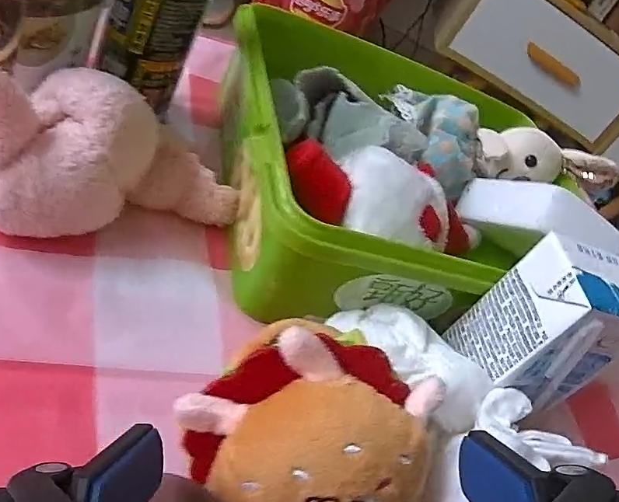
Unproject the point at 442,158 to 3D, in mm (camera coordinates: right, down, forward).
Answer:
(85, -61, 366)

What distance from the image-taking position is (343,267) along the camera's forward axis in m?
0.235

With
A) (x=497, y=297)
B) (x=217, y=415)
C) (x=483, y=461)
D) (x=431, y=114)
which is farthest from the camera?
(x=431, y=114)

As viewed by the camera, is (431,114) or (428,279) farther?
(431,114)

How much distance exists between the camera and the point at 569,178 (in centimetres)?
39.2

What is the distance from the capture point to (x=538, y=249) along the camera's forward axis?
22.7cm

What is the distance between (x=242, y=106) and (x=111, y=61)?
7.5 centimetres

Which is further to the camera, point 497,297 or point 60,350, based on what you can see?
point 497,297

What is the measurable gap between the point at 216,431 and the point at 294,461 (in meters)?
0.029

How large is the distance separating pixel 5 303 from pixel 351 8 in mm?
979

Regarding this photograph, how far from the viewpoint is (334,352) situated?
17.8 centimetres

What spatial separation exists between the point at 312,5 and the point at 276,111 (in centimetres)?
83.0

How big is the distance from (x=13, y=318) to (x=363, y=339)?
13.8 cm

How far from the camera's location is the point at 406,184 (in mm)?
265

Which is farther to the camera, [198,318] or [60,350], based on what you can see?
[198,318]

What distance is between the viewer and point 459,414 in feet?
0.688

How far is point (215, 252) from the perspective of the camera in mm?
280

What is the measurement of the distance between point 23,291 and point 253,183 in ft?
0.362

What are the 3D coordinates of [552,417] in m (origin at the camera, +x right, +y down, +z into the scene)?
(0.144, 0.096, 0.313)

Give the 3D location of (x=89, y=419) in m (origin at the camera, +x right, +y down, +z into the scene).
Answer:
(-0.082, 0.061, 0.198)

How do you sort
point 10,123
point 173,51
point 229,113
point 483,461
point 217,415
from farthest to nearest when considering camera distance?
point 229,113, point 173,51, point 10,123, point 217,415, point 483,461

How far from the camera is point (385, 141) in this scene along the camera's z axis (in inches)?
11.54

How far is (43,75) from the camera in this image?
23.3cm
